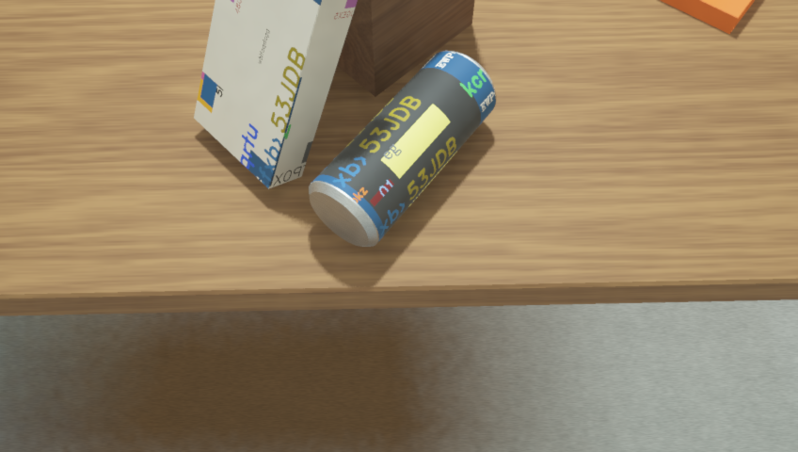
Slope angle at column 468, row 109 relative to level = 54 degrees
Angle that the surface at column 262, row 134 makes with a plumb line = 27 degrees
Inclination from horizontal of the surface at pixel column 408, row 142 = 23 degrees
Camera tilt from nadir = 30 degrees
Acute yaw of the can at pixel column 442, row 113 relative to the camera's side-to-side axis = 53 degrees
